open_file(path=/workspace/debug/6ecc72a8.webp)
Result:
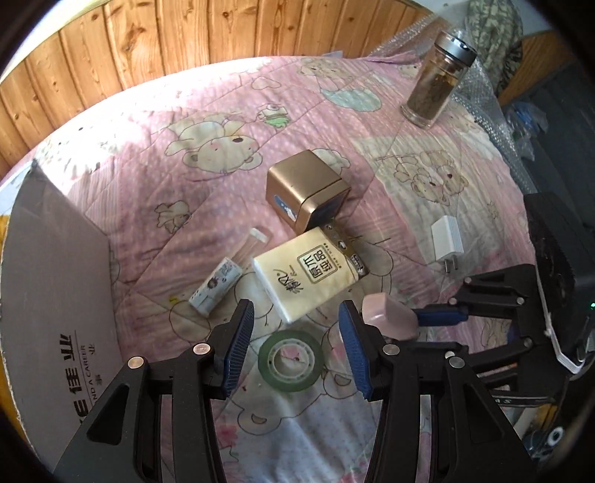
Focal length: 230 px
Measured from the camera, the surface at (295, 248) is 166 millimeters away.
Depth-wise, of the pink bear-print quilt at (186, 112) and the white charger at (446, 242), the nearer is the white charger.
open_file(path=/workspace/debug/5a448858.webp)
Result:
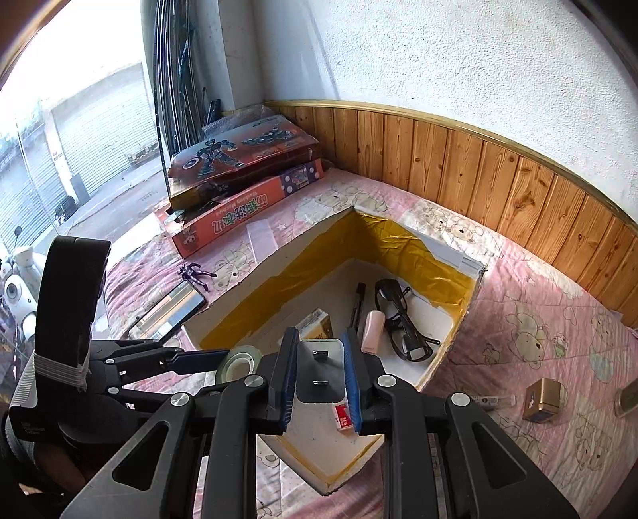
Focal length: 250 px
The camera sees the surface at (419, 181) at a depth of 590 millimeters.
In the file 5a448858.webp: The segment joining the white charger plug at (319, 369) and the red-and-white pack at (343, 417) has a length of 204 millimeters.
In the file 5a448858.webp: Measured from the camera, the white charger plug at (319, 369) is 97 millimeters away.
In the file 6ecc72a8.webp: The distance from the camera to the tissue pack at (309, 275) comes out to 158 millimeters.
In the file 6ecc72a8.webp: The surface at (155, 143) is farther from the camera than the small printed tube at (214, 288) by 58 millimeters.
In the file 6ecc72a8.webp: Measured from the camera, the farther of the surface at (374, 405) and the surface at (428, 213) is the surface at (428, 213).
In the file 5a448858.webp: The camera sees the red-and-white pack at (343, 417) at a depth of 251 millimeters.
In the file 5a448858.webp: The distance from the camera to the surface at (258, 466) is 221 millimeters.
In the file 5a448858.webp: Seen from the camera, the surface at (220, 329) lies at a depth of 285 millimeters.
